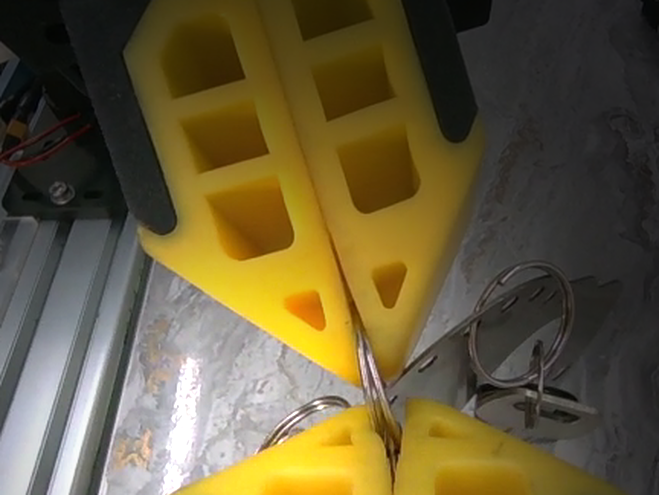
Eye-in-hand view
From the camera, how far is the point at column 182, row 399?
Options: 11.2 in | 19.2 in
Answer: 11.2 in
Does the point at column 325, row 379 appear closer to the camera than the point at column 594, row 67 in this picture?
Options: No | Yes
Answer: Yes
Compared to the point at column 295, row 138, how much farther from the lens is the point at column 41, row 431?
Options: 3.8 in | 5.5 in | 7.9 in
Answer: 7.9 in
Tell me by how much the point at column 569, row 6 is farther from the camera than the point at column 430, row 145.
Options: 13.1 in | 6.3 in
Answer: 13.1 in
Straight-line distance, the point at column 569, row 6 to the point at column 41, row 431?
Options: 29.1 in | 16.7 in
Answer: 16.7 in
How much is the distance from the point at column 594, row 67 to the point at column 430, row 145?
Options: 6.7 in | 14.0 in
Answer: 14.0 in
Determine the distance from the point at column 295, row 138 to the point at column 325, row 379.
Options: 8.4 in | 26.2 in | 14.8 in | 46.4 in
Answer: 8.4 in
